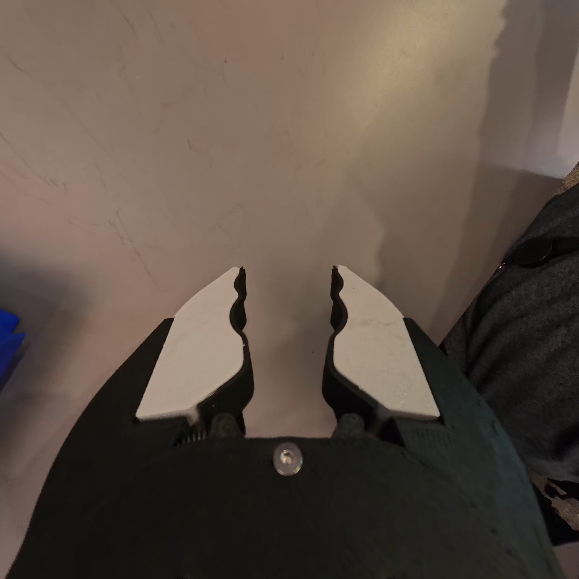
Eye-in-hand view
Q1. Which is nearer to the camera, would you say: point <119, 27> or point <504, 7>? Answer in a sentence.
A1. That would be point <119, 27>.

Q2. Please tell me the depth of point <567, 210> as seen from the camera. In metres, please. Tell me briefly.
A2. Roughly 0.250 meters.

Q3. Tell me the distance from the viewpoint to point <336, 181>. In metres, please. Answer in a sentence.
A3. That's 0.214 meters.

Q4. Not the pixel distance, the real one: how far is point <336, 181> from point <152, 147>? In metres, please. Tell me briefly.
A4. Best guess: 0.146 meters.

Q5. Give the depth of point <131, 123> relative to the camera. In metres, please. Answer in a sentence.
A5. The depth is 0.171 meters.

Q6. Estimate the camera's range to point <286, 302>. In metres, please. Answer in a sentence.
A6. It's 0.225 meters away.

